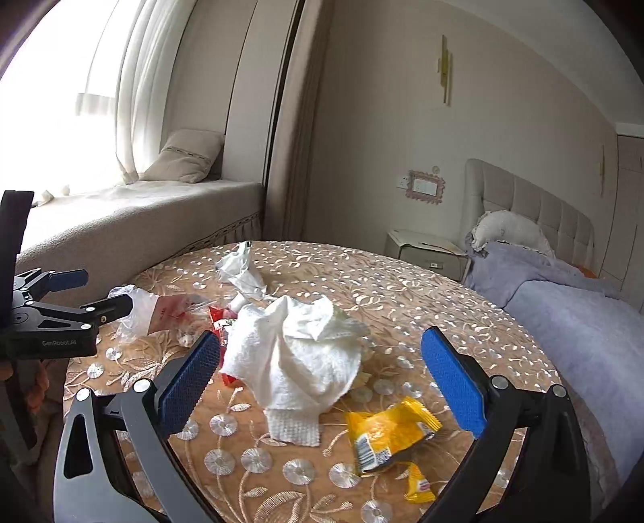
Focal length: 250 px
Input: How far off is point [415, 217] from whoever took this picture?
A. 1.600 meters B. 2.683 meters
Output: A
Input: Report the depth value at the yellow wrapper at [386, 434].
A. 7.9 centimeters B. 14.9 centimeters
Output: B
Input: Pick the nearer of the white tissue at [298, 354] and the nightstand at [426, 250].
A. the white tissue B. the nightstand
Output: A
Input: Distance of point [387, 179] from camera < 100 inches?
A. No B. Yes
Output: B
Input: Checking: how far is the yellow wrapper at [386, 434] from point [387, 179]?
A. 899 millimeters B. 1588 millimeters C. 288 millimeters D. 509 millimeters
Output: B
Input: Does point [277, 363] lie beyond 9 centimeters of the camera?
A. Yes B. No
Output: A
